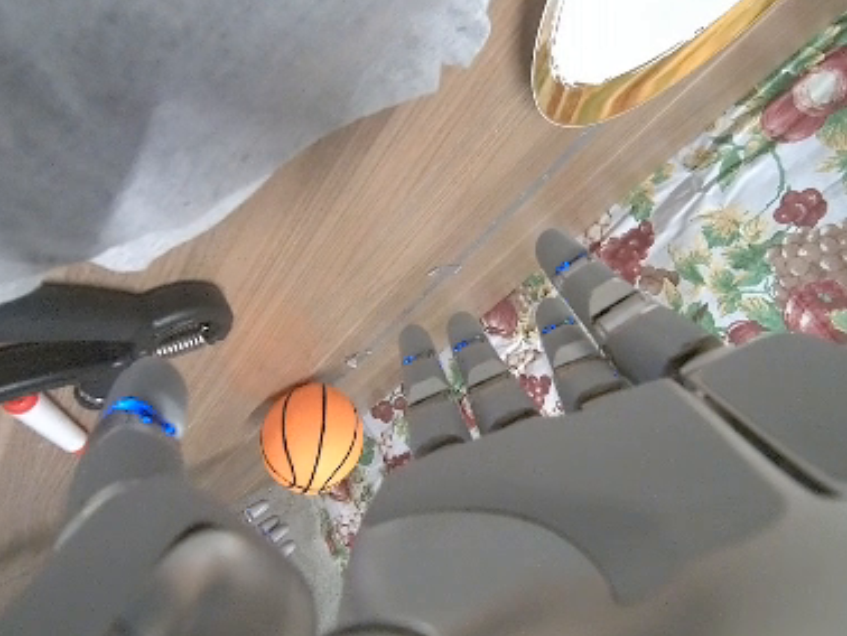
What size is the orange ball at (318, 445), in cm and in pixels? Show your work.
Physical size ≈ 10.4 cm
Endpoints: (276, 404), (346, 473)
Apparent size = √((346 − 276)² + (473 − 404)²) = 98 px
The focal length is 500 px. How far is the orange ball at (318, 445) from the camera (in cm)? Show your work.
Distance = focal length × physical size ÷ apparent size = 500 × 10.4 ÷ 98 = 53.1 cm
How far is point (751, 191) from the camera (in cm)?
55.7
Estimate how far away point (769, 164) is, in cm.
54.5
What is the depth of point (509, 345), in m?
0.786
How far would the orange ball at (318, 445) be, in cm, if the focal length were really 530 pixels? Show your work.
Distance = focal length × physical size ÷ apparent size = 530 × 10.4 ÷ 98 = 56.2 cm
